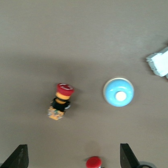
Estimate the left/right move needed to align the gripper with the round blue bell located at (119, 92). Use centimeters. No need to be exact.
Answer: 8 centimeters to the right, approximately.
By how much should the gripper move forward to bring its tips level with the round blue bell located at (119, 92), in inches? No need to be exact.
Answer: 6 inches in the pointing direction.
